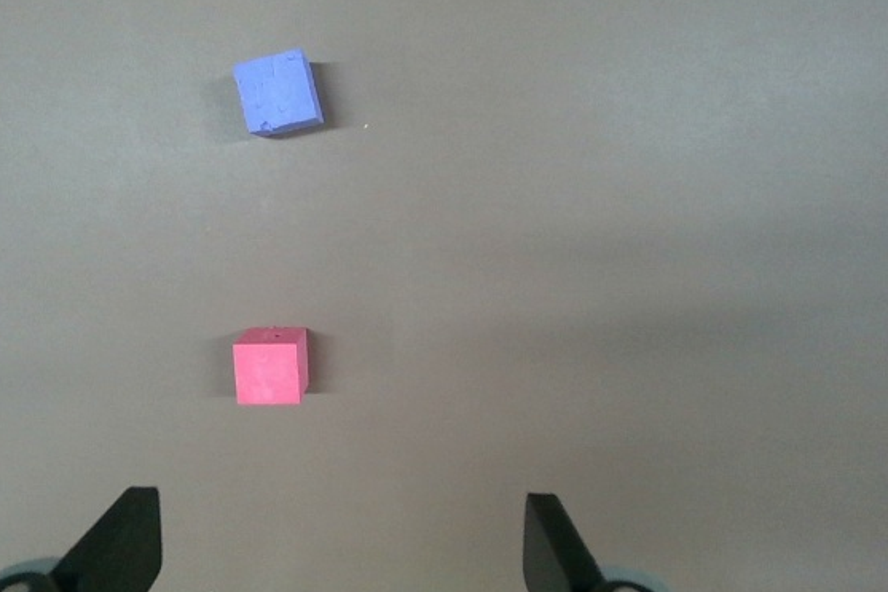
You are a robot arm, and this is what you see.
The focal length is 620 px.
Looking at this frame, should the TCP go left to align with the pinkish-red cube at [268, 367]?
yep
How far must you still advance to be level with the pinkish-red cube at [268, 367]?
The pinkish-red cube at [268, 367]: 0.407 m.
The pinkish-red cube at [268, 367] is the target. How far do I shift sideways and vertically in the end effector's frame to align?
Shift 0.096 m to the left and 0.042 m down.
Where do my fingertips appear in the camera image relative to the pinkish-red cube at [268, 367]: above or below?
The fingertips appear below the pinkish-red cube at [268, 367] in the camera image.
